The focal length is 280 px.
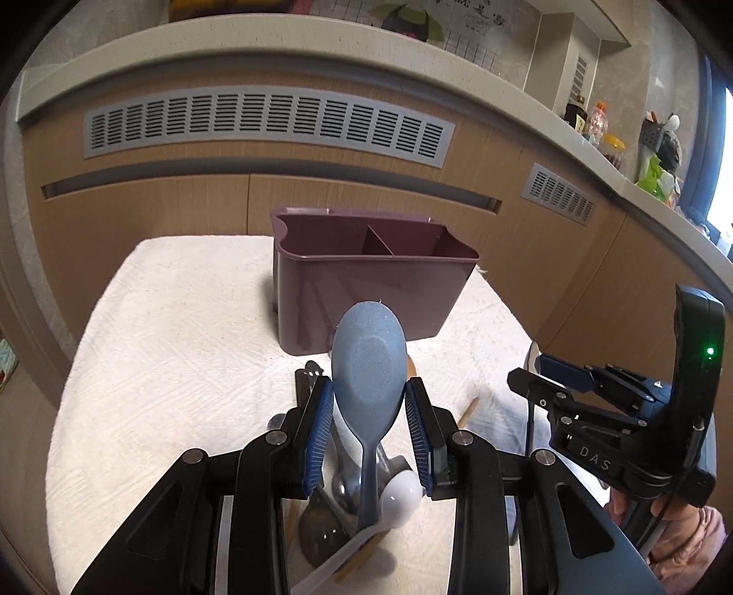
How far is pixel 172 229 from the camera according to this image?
0.353 metres

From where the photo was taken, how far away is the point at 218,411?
0.186 metres

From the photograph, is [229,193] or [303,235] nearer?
[303,235]

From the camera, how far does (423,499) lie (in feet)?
0.556

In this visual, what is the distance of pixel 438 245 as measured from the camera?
30.5 centimetres

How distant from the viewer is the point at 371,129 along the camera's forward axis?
340 mm

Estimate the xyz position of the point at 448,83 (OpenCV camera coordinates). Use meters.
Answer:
(0.113, -0.316, 0.288)

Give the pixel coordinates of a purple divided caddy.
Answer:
(367, 293)

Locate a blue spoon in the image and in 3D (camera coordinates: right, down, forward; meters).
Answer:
[369, 362], at (0.001, 0.021, 0.110)

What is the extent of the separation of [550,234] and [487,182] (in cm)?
24.9

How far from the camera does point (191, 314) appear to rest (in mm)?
250

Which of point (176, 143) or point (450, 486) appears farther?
point (176, 143)

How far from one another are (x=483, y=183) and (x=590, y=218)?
1.307ft

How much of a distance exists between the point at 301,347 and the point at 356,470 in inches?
4.56

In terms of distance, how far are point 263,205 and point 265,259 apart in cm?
9.4

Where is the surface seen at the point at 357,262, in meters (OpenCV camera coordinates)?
(-0.007, -0.033, 0.199)

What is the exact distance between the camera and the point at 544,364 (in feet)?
0.650

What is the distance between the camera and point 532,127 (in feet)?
1.133

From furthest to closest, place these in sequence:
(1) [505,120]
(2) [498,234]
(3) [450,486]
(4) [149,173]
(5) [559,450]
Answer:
(2) [498,234] > (1) [505,120] > (4) [149,173] > (5) [559,450] > (3) [450,486]
